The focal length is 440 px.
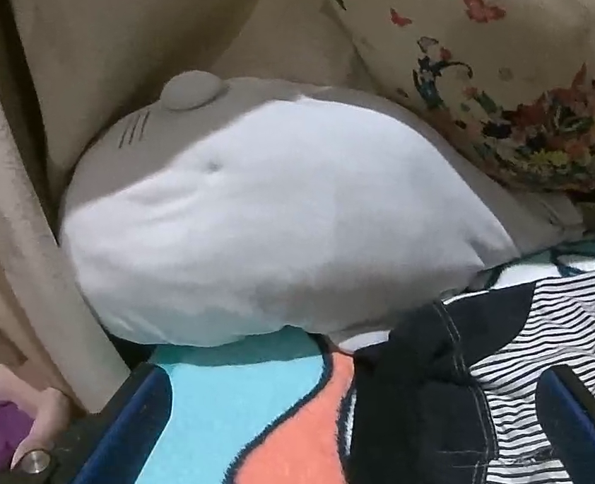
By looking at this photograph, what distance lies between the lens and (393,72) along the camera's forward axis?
11.79 inches

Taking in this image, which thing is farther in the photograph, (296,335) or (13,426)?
(13,426)

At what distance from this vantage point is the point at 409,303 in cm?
32.5

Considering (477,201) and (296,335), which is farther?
(296,335)

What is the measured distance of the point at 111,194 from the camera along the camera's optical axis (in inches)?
13.14

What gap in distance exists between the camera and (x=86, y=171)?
1.172 feet

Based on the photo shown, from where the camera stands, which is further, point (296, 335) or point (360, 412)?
point (296, 335)

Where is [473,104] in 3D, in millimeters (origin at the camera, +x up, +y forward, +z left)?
(98, 278, -122)

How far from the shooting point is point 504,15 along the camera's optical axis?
0.719ft

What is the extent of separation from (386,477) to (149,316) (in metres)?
0.226

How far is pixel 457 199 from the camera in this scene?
0.303 metres

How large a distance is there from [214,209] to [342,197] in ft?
0.295

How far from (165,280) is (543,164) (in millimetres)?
302

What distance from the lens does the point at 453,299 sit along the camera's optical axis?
317 mm

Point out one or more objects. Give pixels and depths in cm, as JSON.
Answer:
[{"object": "cream floral cushion", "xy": [557, 61], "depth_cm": 22.6}, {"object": "grey plush pillow", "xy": [274, 224], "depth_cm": 29.4}, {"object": "turquoise blanket", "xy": [218, 401], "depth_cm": 32.7}]

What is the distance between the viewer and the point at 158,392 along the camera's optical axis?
102mm

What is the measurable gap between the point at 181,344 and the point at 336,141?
0.242 m

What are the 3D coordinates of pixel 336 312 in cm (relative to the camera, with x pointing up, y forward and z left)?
(-5.3, 32.4, -2.9)
